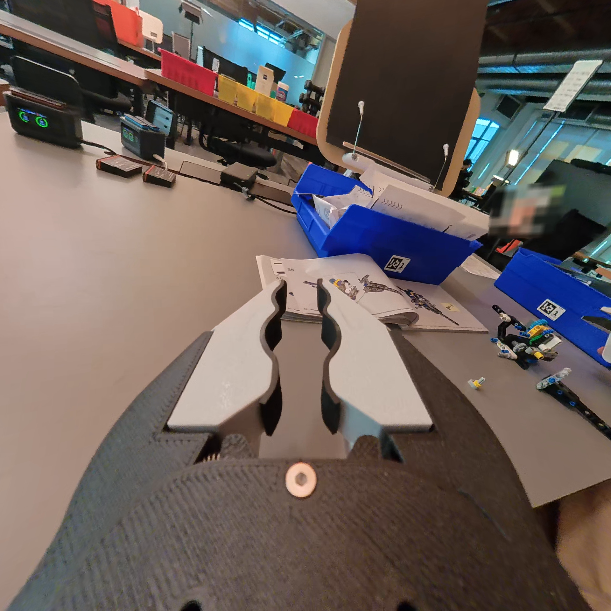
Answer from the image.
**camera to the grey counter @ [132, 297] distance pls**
roughly 22.4 cm

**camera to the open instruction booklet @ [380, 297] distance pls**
roughly 33.2 cm

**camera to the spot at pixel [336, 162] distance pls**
roughly 50.4 cm

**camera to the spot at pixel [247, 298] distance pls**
roughly 27.7 cm

